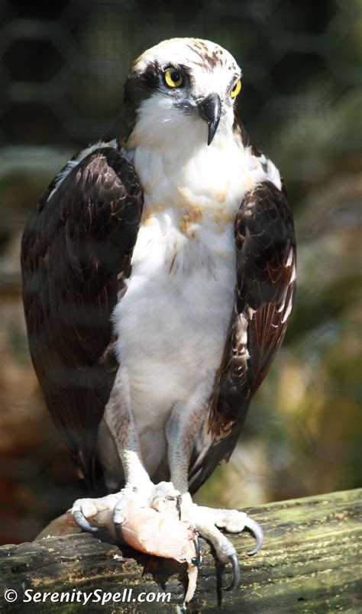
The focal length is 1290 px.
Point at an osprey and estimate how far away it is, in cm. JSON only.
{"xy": [159, 298], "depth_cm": 98.4}
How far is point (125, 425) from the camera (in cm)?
103.5
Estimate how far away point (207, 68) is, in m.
0.947
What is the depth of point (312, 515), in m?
0.956
